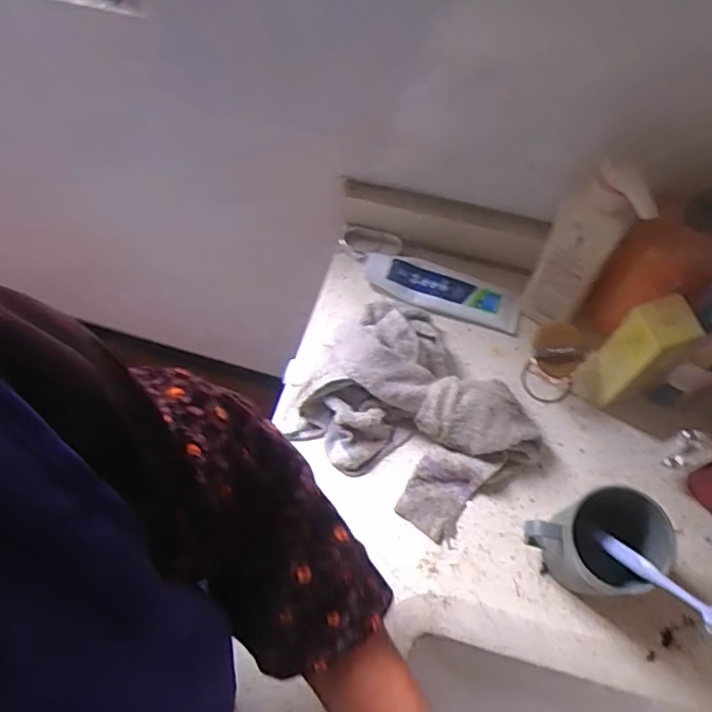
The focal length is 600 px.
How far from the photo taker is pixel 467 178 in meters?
0.782

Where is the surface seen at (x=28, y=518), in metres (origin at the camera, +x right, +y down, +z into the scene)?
(-0.104, 0.051, 0.190)

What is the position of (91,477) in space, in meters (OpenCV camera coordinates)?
(-0.091, 0.042, 0.207)

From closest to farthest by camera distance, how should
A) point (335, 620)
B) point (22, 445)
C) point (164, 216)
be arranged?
point (22, 445) < point (335, 620) < point (164, 216)

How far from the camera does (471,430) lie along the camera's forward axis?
55.1 cm

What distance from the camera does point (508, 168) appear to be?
762mm

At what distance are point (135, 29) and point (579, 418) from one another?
0.570 meters

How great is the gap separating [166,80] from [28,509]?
601 mm

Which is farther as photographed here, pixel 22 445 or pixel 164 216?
pixel 164 216

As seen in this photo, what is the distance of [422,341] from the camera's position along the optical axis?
1.952 feet

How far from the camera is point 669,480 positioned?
567mm

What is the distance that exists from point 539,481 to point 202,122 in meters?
0.583

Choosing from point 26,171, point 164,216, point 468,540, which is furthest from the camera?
point 164,216

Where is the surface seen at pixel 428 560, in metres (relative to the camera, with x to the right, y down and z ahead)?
(0.067, 0.188, 0.552)

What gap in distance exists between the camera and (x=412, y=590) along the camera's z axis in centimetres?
54.2

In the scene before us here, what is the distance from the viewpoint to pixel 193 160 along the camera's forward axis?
2.660 ft

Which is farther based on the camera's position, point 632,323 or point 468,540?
point 468,540

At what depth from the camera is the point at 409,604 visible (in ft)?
1.769

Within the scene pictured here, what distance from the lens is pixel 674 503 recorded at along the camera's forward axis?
559 millimetres

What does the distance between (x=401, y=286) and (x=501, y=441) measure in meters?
0.198

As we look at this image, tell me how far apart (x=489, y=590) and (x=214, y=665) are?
295 mm

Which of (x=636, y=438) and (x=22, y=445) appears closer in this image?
(x=22, y=445)

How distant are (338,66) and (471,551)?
677 mm
